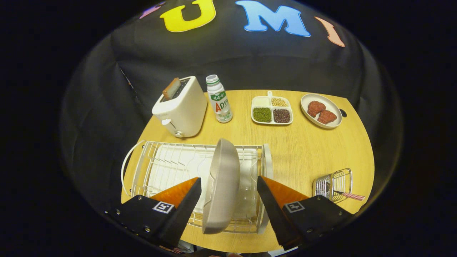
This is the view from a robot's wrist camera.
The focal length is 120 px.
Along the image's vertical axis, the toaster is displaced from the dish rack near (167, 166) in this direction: up.
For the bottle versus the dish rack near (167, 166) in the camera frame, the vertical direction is up.
